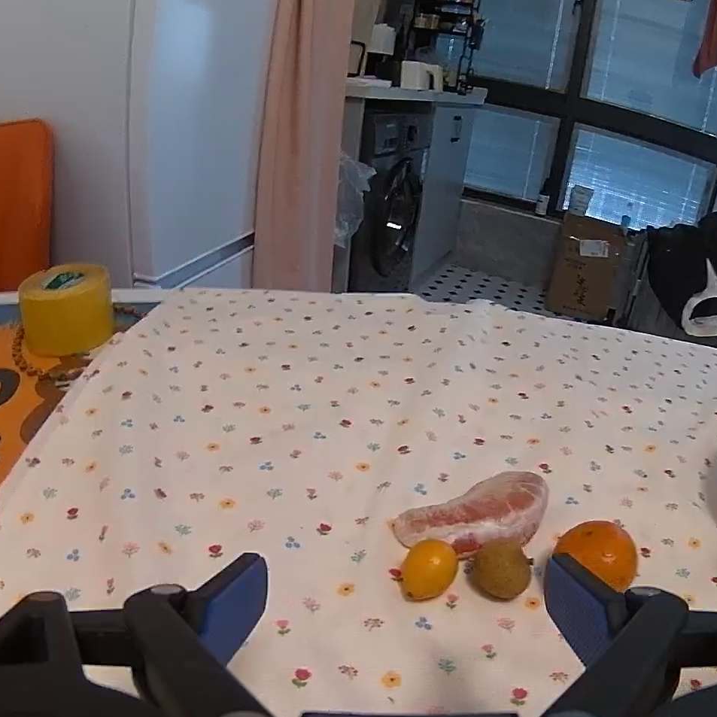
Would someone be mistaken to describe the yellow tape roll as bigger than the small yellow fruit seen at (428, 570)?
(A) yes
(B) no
(B)
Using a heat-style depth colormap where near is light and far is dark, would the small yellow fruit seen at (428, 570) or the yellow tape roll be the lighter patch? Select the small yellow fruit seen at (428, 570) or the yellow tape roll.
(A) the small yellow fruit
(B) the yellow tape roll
(A)
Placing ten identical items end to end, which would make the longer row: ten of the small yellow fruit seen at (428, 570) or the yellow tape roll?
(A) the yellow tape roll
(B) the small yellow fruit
(A)
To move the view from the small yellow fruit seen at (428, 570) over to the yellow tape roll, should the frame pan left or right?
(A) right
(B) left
(B)
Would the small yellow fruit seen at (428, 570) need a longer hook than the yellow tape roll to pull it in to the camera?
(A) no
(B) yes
(A)
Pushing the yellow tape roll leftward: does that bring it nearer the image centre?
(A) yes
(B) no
(B)
